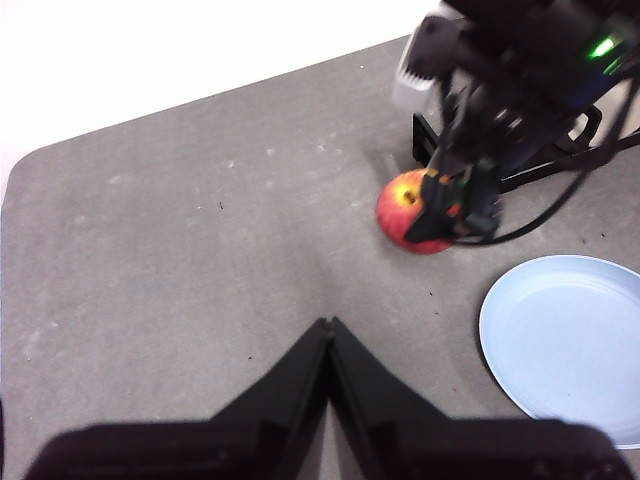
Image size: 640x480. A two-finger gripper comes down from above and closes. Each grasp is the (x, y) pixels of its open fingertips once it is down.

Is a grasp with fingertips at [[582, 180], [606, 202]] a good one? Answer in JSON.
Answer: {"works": false, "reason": "slips"}

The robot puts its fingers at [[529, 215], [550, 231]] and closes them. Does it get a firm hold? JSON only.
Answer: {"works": true}

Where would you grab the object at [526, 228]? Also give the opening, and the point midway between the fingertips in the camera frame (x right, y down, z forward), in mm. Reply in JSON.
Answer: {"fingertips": [[533, 213], [553, 228]], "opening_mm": 30, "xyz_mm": [263, -24, 558]}

